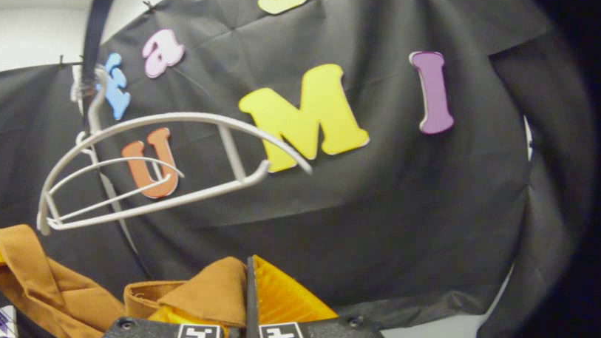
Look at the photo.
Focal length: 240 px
Of the two, the point at (435,164) and the point at (205,245), the farther is the point at (205,245).
The difference in camera distance, the point at (440,231) minus the point at (425,78), is 11.1 centimeters.
The camera is separated from the point at (132,229) by 82.1 centimeters.
Comparing the point at (412,36) with the point at (307,276), the nearer to the camera is the point at (412,36).
